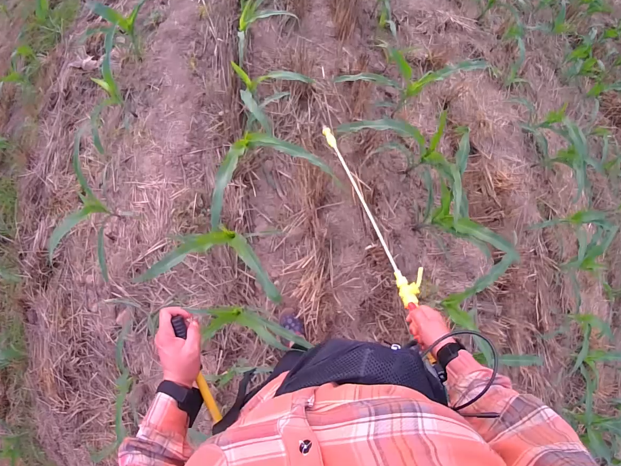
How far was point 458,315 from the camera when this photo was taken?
97.2 cm

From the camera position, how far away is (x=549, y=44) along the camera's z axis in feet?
5.514

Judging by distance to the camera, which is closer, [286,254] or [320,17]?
[286,254]

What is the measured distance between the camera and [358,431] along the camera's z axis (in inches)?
8.77

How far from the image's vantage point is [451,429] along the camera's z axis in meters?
0.222

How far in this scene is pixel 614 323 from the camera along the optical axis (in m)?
1.294

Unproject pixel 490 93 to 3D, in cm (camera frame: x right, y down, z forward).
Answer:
(95.8, -74.9, 143.8)

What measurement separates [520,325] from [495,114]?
1043 mm

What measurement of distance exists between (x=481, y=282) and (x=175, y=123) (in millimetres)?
1317

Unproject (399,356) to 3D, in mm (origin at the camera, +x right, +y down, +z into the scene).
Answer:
(109, 154, 374)

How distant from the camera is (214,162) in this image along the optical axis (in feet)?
4.104

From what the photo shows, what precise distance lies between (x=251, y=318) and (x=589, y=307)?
5.918ft

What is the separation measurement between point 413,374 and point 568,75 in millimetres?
2317

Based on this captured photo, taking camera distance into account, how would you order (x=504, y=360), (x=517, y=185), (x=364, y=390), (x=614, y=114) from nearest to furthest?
1. (x=364, y=390)
2. (x=504, y=360)
3. (x=517, y=185)
4. (x=614, y=114)

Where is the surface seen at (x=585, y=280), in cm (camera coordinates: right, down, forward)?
(150.2, 27.5, 129.8)

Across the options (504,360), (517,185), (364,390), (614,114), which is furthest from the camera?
(614,114)

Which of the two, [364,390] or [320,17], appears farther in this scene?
[320,17]

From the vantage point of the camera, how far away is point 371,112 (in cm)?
136.3

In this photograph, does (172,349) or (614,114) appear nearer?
(172,349)

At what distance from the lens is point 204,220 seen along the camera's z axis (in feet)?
3.750

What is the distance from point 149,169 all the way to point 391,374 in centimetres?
116.3

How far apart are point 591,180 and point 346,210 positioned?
1.576 m

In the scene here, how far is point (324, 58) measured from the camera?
1428mm
